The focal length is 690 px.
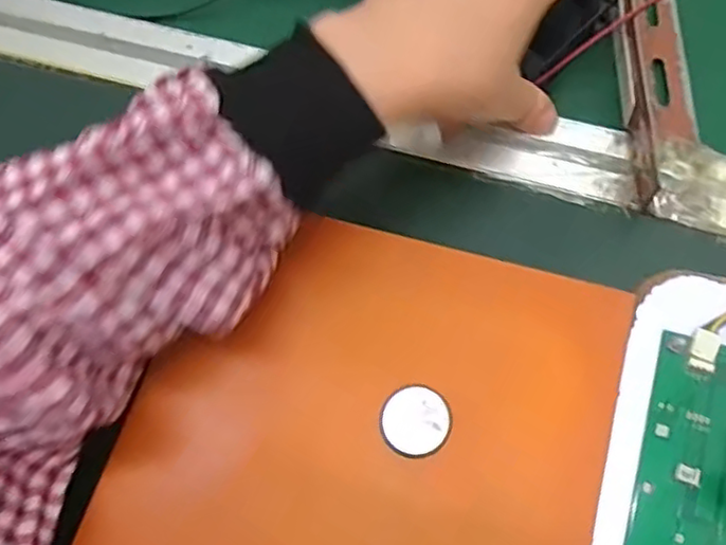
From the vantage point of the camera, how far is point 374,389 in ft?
0.99

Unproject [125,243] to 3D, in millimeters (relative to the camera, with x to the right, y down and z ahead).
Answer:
(-80, -10, 245)

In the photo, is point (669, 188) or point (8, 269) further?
point (669, 188)

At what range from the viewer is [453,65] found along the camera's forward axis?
290 millimetres

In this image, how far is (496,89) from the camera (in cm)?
31.4

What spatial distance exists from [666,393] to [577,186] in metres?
0.11

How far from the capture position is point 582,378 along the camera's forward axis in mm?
297

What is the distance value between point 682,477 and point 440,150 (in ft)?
0.63

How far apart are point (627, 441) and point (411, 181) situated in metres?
0.17

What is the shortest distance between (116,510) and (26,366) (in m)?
0.09

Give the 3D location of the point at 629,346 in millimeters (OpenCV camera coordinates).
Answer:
(118, 33, 299)

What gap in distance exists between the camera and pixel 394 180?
374mm

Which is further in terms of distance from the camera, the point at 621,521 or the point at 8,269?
the point at 621,521

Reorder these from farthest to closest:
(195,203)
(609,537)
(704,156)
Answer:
(704,156) → (609,537) → (195,203)

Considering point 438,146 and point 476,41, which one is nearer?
point 476,41

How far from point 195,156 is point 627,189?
8.36 inches

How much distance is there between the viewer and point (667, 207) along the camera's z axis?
33.5 centimetres

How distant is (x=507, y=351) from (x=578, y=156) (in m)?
0.12

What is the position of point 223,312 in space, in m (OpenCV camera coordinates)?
(-0.053, 0.015, 0.276)

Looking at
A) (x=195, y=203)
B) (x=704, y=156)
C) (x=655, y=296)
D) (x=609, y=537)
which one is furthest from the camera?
(x=704, y=156)

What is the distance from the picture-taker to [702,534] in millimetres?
272

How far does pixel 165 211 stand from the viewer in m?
0.24

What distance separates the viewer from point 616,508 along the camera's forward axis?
0.28 m
